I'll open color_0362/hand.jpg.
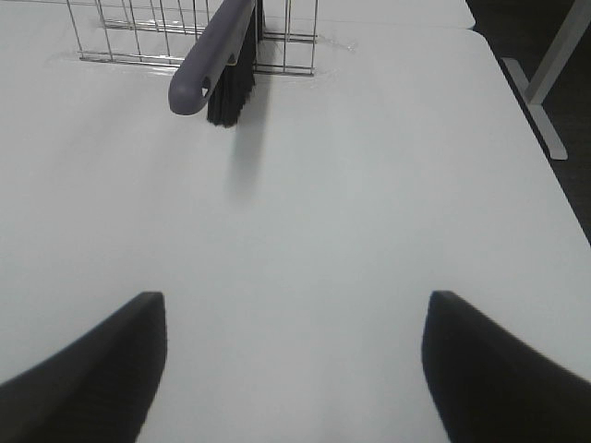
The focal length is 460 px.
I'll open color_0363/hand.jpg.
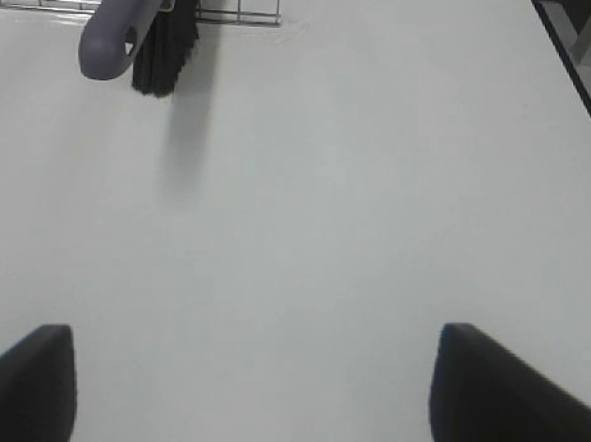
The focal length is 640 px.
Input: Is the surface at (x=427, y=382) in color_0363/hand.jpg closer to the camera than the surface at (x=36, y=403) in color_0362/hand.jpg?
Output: Nope
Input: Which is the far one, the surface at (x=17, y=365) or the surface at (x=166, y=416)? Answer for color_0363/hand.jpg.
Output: The surface at (x=166, y=416)
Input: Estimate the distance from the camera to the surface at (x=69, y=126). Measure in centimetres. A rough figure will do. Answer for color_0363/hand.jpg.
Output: 48 centimeters
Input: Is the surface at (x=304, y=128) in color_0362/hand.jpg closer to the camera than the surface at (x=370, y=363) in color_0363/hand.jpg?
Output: Nope
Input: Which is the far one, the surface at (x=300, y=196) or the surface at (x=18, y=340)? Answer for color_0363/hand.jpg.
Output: The surface at (x=300, y=196)
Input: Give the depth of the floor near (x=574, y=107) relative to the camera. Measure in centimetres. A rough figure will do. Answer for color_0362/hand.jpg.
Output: 184 centimeters
